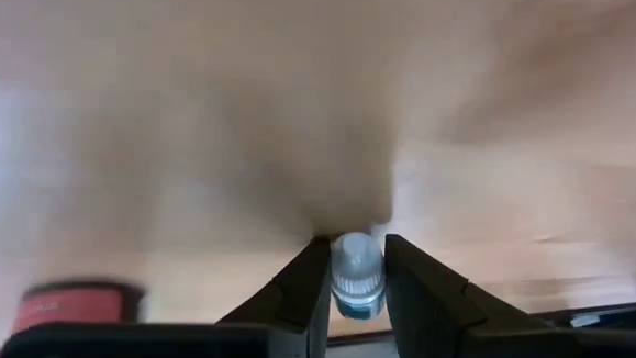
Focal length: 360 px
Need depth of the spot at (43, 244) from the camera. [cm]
7.9 centimetres
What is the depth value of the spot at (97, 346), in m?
0.035 metres
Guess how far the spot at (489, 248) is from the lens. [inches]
4.4 inches
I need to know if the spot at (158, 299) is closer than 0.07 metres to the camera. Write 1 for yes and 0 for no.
0
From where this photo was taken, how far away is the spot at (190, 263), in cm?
9.6 centimetres
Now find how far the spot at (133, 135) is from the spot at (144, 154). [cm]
0.4 centimetres
